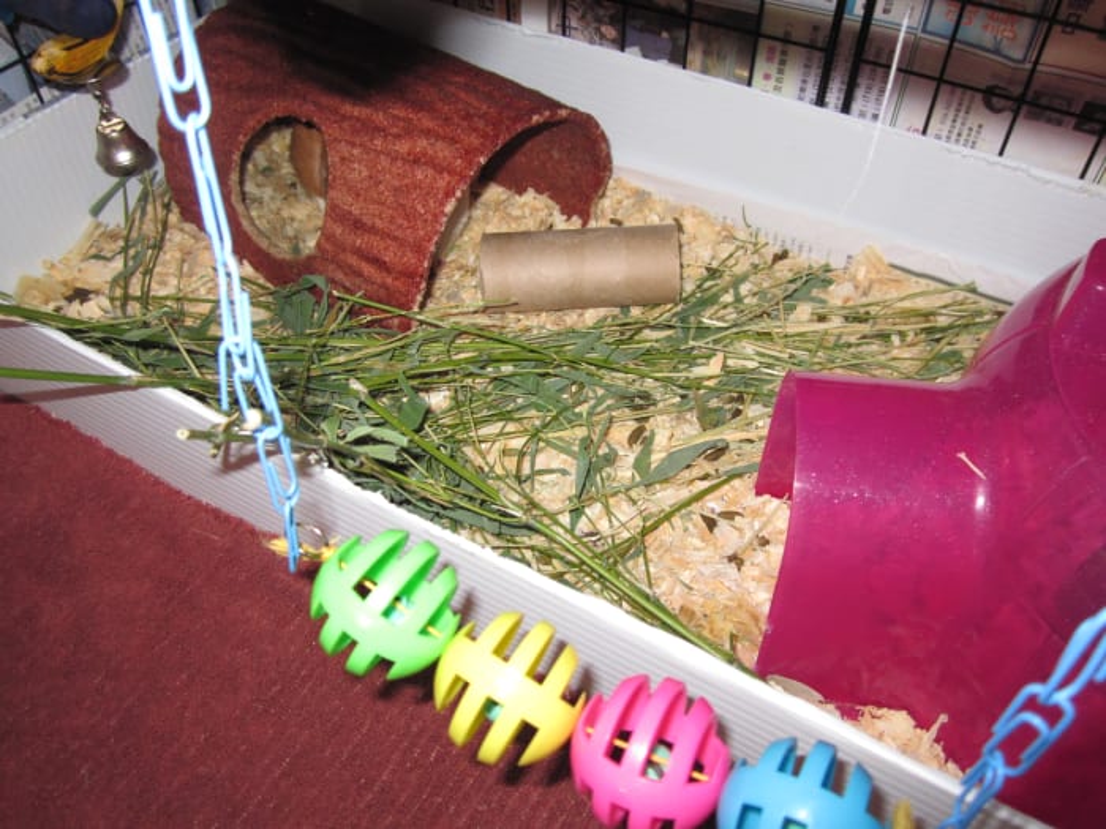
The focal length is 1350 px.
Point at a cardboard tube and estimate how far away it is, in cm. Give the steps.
Position in the image: (580, 267)
Endpoints: (481, 273), (678, 262)
Size in pixels = √((678 - 481)² + (273 - 262)²) = 197 px
True size ≈ 10.2 cm
Distance from the camera = focal length · true size / size in pixels = 1350 · 10.2 / 197 = 69.9 cm
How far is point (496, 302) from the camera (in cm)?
69.5
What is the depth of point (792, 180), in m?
0.746
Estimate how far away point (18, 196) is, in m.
0.729
